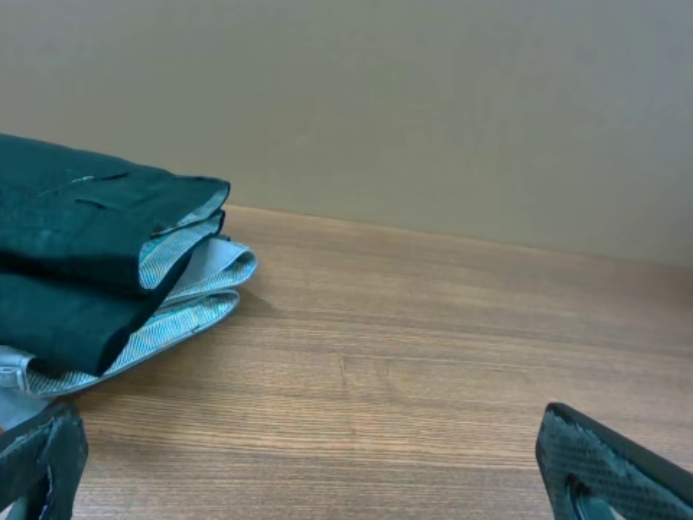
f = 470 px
Q: In terms of depth, which comes first from the camera: the spot at pixel (273, 142) or the spot at pixel (98, 484)?
A: spot at pixel (98, 484)
Q: In terms of depth, which comes first from the camera: the spot at pixel (298, 353) or the spot at pixel (506, 119)?
A: spot at pixel (298, 353)
Q: From where this photo was taken, how far away is the spot at pixel (273, 153) in centimeters? Just the number.
A: 56.9
Q: How far does the camera sit from the spot at pixel (536, 185) in centimeters? Just the number.
A: 64.1
Q: How far is the spot at pixel (546, 272) from where the picture was taken in centimeters? Just the number.
A: 62.1
Q: How far apart are the spot at pixel (273, 142) and the spot at pixel (506, 119) in real space, point to point in centimeters? Just the number.
A: 28.6
Q: distance from the spot at pixel (546, 272) to the spot at pixel (298, 353) in centimeters? Just the number.
A: 38.8
